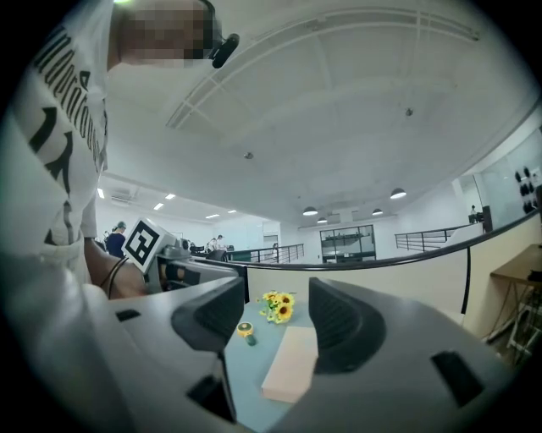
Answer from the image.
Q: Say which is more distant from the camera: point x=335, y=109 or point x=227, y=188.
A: point x=227, y=188
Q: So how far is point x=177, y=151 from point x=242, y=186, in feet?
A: 6.3 ft
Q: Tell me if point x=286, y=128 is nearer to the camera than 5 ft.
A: no
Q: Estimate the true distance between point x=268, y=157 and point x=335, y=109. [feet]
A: 6.8 ft
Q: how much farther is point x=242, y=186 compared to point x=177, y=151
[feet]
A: 5.3 ft
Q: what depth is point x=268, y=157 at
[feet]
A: 11.2 ft
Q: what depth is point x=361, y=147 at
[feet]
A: 9.6 ft
